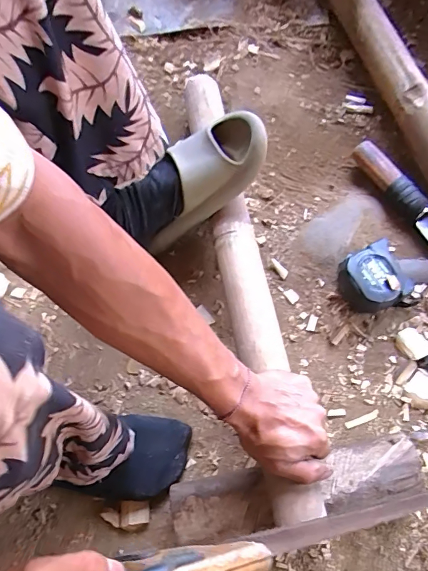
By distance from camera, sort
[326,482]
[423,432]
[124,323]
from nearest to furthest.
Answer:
1. [124,323]
2. [326,482]
3. [423,432]

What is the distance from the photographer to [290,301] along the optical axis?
1.818ft

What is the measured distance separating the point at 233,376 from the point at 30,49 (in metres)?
0.305

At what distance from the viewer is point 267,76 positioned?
2.338 ft

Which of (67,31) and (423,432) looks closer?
(67,31)

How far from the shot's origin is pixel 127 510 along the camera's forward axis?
1.514ft

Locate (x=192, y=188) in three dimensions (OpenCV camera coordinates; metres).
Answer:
(-0.021, -0.108, 0.531)

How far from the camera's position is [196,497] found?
405mm

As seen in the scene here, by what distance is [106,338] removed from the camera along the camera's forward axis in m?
0.320

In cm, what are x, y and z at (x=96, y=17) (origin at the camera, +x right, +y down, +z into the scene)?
(-9.2, -21.1, 39.9)

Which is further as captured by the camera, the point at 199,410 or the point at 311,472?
the point at 199,410

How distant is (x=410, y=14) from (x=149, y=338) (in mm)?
772

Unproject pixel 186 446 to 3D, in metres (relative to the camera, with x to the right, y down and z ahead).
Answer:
(-0.033, 0.199, 0.477)

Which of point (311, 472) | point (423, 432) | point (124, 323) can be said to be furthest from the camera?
point (423, 432)

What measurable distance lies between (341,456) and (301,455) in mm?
95

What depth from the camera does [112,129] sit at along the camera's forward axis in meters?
0.461

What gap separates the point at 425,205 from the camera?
56.7cm

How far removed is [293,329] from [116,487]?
0.969ft

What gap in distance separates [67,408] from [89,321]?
3.29 inches

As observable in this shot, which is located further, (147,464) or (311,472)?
(147,464)

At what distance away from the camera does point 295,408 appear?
0.371m

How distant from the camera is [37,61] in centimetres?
39.1

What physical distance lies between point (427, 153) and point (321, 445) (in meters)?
0.446
